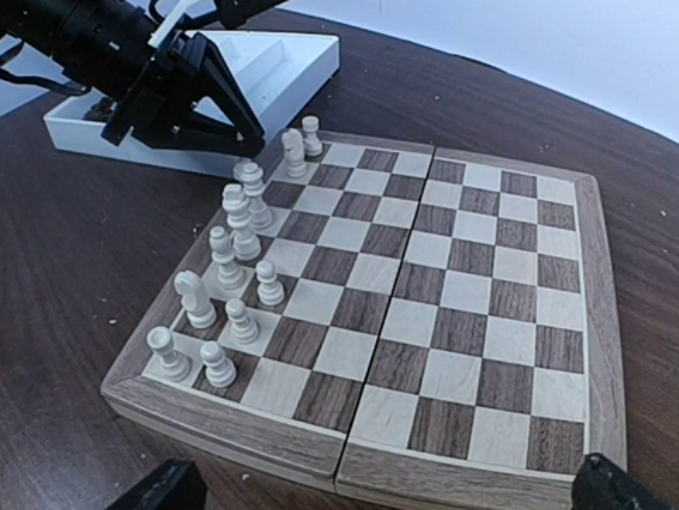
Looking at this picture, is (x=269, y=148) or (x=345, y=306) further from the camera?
(x=269, y=148)

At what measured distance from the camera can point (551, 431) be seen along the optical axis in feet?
0.706

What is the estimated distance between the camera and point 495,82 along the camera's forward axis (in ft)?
1.814

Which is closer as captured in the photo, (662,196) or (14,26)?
(14,26)

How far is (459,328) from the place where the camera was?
26.5 cm

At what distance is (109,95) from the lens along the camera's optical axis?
0.266 meters

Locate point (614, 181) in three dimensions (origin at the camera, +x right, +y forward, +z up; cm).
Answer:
(26.2, 40.0, 6.9)

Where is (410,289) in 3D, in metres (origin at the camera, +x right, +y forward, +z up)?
(0.043, 0.287, -0.021)

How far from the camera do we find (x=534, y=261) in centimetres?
29.9

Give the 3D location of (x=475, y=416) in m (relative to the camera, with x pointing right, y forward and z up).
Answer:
(0.067, 0.225, -0.082)

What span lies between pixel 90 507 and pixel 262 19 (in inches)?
31.27

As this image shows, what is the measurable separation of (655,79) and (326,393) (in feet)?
1.710

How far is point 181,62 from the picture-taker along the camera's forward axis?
248 mm

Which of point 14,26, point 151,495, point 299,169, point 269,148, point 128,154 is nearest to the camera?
point 151,495

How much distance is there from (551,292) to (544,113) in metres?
0.302

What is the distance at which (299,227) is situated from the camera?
333mm

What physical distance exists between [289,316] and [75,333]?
16.1 centimetres

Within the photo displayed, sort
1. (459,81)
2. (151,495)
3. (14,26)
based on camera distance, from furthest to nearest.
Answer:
(459,81), (14,26), (151,495)

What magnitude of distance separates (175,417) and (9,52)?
26.2cm

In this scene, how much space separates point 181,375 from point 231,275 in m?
0.072

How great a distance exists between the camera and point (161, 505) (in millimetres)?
79

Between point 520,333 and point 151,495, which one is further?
point 520,333

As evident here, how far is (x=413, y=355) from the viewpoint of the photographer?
10.02 inches
